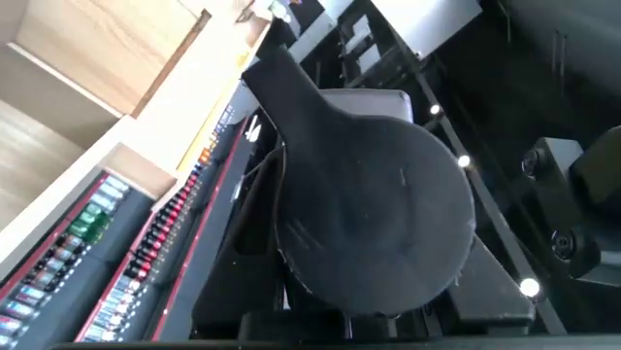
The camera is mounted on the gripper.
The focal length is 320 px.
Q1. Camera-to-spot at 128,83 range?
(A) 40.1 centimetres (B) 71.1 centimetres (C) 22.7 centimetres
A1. B

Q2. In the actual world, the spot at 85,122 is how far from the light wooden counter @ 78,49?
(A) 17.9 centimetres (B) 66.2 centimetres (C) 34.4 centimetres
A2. A

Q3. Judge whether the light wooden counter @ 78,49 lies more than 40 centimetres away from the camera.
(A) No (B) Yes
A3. B

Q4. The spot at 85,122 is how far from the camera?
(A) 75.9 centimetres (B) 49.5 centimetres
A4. A

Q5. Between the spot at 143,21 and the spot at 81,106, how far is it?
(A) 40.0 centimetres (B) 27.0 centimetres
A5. B

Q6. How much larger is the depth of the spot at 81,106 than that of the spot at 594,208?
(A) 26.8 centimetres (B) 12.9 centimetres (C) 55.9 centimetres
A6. C

